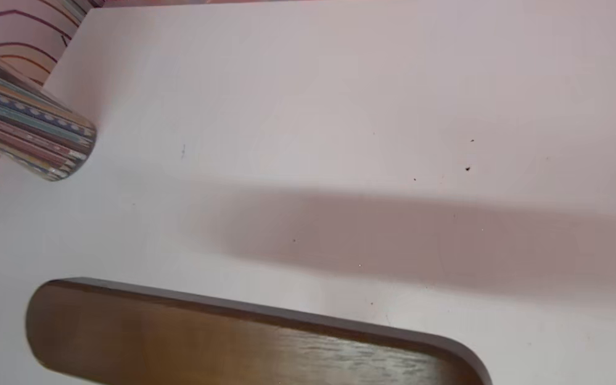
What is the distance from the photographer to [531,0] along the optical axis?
1.285ft

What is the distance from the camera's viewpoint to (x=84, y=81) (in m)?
0.666

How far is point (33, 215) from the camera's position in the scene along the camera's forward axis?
580 millimetres

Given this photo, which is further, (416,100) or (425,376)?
(416,100)

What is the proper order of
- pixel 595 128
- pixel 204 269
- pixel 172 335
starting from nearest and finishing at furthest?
pixel 172 335, pixel 595 128, pixel 204 269

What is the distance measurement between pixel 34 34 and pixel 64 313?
62.4 cm

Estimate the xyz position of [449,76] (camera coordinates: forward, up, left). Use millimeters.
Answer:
(397, 107, -141)

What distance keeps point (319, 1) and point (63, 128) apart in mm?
330

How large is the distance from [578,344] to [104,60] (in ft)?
2.212

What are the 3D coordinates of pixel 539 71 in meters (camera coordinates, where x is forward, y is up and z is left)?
(0.354, 0.105, -0.214)

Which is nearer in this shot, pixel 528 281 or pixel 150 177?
pixel 528 281

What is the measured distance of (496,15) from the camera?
40.4cm

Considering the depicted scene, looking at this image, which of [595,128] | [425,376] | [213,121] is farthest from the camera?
[213,121]

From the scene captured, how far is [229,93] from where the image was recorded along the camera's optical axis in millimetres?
525

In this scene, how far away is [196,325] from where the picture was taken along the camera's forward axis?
20.2 centimetres

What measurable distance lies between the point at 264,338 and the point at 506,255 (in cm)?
20.7

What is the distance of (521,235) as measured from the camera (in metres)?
0.298

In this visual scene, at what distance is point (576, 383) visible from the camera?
0.238 metres

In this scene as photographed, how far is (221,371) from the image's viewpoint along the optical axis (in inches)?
7.57

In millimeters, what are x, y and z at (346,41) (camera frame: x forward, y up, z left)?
(479, 156, -48)

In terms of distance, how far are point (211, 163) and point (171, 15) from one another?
274mm

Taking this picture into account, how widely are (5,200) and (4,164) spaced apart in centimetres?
6.2

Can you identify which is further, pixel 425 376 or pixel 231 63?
pixel 231 63
